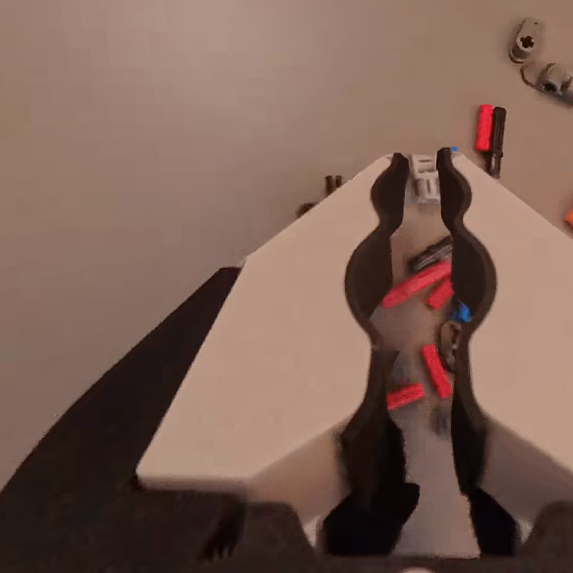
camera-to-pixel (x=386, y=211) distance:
11.4 cm
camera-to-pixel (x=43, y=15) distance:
18.1 cm
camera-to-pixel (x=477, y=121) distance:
17.2 cm
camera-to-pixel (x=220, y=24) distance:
17.8 cm
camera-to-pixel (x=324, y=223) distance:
10.5 cm
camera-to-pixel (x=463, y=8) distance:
17.4 cm
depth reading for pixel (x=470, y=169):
11.3 cm
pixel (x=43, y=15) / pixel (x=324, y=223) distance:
12.9 cm
